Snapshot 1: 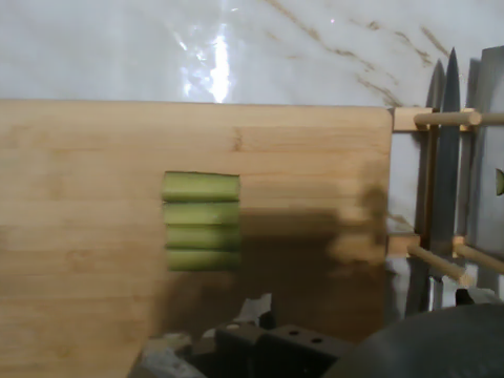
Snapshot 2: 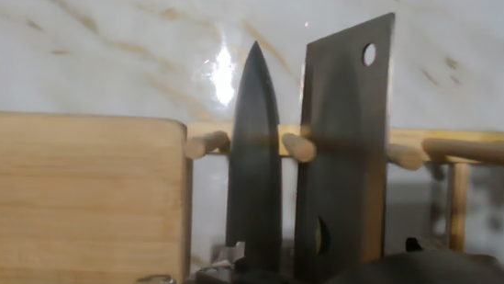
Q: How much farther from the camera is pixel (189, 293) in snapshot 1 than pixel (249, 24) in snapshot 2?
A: 12.7 cm
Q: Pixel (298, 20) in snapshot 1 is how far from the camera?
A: 40.3 cm
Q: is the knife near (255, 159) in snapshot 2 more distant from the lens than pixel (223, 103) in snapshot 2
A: no
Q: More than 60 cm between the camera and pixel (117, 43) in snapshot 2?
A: no
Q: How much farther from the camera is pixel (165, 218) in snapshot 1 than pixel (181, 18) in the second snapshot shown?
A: 10.9 cm
